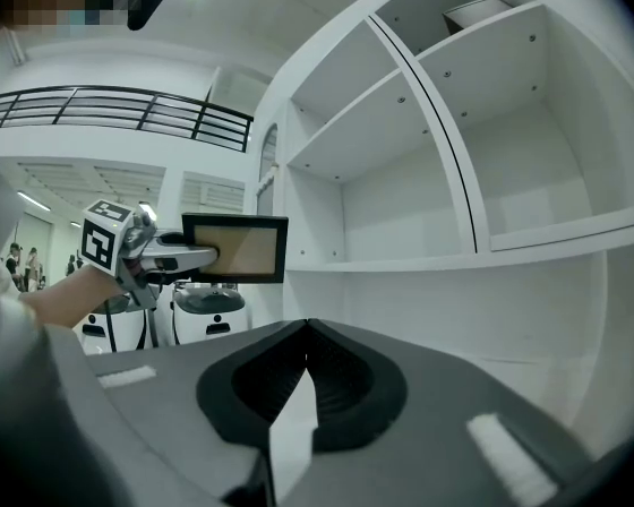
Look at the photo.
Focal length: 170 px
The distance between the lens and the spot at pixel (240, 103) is 237.9 cm.
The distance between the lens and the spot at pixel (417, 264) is 20.1 cm.
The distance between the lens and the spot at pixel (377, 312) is 50.1 cm.
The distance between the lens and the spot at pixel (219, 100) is 217.9 cm.
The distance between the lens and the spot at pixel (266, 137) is 64.9 cm.
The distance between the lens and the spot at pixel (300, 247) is 50.0 cm.
